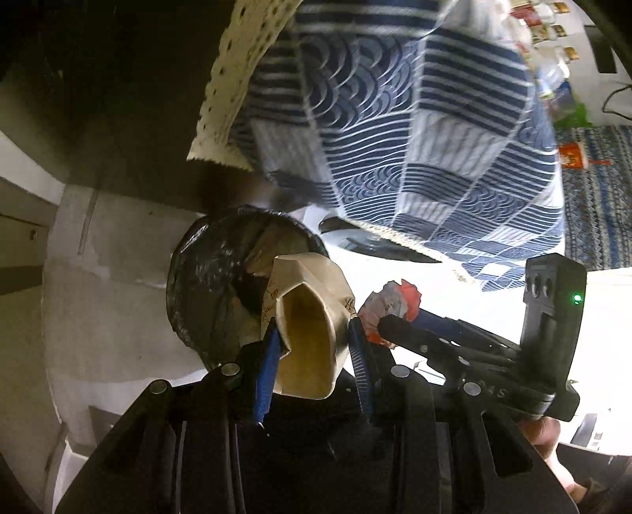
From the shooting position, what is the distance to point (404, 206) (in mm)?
317

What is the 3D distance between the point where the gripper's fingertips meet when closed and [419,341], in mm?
72

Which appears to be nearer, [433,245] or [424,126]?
[424,126]

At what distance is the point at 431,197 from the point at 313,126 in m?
0.186

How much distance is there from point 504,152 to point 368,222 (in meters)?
0.243

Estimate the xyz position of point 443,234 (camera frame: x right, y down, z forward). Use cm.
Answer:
(20.4, -4.8, 35.7)

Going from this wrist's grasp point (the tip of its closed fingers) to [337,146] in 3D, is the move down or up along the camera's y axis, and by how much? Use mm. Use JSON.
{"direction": "up", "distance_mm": 122}

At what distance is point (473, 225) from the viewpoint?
0.285m

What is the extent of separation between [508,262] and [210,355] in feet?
2.197

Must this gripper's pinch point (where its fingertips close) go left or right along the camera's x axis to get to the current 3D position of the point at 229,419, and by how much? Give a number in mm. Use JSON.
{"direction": "left", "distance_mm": 26}

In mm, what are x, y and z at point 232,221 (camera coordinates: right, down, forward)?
(-120, -61, 328)

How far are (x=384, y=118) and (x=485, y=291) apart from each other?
0.786m

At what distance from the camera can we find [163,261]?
0.685 meters

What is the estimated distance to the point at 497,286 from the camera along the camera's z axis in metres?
0.628

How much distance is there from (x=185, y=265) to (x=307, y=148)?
0.722ft

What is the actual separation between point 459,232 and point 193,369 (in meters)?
0.897

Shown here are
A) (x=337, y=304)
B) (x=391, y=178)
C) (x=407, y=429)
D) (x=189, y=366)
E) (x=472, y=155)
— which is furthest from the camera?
(x=189, y=366)

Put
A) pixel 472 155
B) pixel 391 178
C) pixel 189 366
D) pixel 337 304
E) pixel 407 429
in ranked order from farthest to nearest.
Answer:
pixel 189 366 → pixel 391 178 → pixel 472 155 → pixel 337 304 → pixel 407 429

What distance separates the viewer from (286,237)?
398mm

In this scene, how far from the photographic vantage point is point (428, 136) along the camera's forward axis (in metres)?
0.158

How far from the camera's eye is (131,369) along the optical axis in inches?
24.35

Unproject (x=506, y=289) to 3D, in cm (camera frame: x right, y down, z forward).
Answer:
(62.7, 8.3, 62.8)

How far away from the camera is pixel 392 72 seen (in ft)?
0.307

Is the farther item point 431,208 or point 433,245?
point 433,245

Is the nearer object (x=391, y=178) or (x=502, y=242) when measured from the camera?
(x=391, y=178)

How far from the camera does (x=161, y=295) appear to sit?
68.5 centimetres

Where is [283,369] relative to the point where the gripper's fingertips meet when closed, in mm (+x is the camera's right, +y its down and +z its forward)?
(-19, 27, 2)
